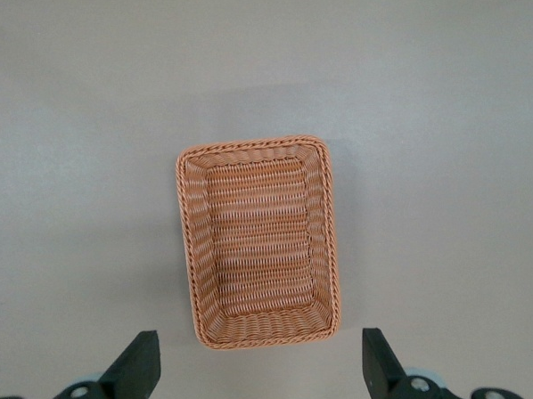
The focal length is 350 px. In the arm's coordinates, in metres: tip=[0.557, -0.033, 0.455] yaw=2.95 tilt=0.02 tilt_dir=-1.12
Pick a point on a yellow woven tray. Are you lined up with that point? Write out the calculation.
Yellow woven tray: pixel (257, 199)
Where the gripper would land: (278, 218)
Gap right in the picture ≈ -0.037 m
Gap up in the picture ≈ 0.034 m
Picture right, in the arm's axes = (cos(yaw), sin(yaw)) = (cos(2.95), sin(2.95)) = (-0.982, 0.190)
Picture up, in the arm's axes = (-sin(yaw), cos(yaw)) = (-0.190, -0.982)
Move = gap right · picture right + gap up · picture up = -0.037 · (-0.982, 0.190) + 0.034 · (-0.190, -0.982) = (0.030, -0.040) m
Target = tip + move = (0.557, -0.033) + (0.030, -0.040) = (0.587, -0.073) m
Length of the move = √(0.030² + (-0.040)²) = 0.050 m
Lined up (within 0.02 m)? 0.050 ≥ 0.02, so no
